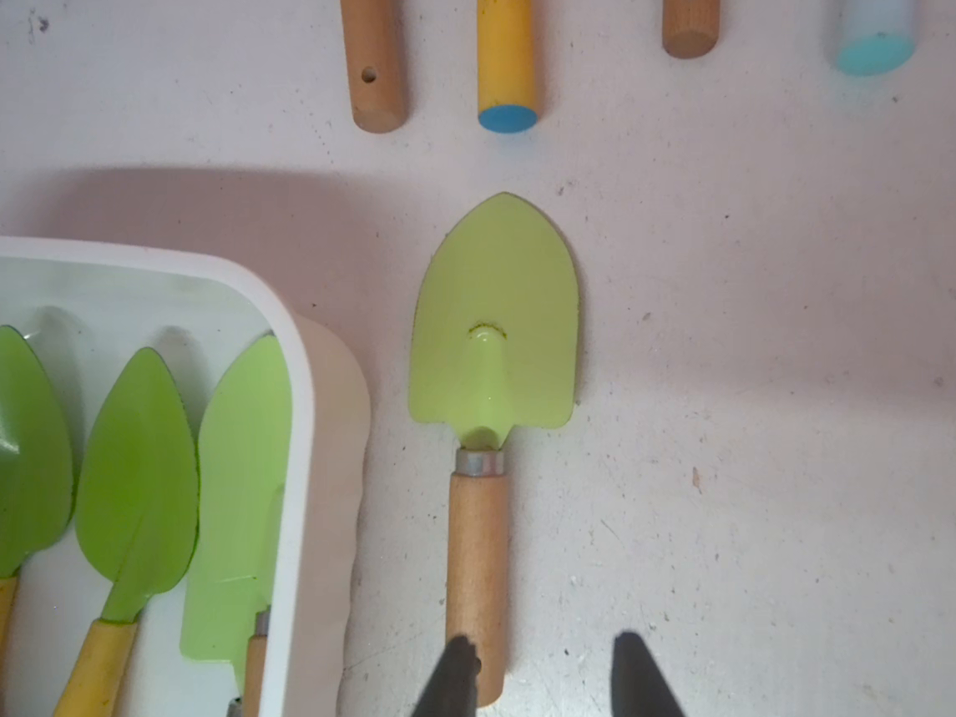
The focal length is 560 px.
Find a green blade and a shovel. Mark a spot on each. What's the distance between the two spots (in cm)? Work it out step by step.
Green blade: at (2, 471), depth ≈ 27.1 cm
Shovel: at (498, 297), depth ≈ 23.1 cm
Offset in the image plane ≈ 25.4 cm
Depth offset = 27.1 - 23.1 = 4.0 cm
Distance = √(offset in the image plane² + depth offset²) = √(25.4² + 4.0²) = 25.7 cm
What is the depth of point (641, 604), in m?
0.217
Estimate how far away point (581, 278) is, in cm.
23.6
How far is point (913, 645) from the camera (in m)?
0.196
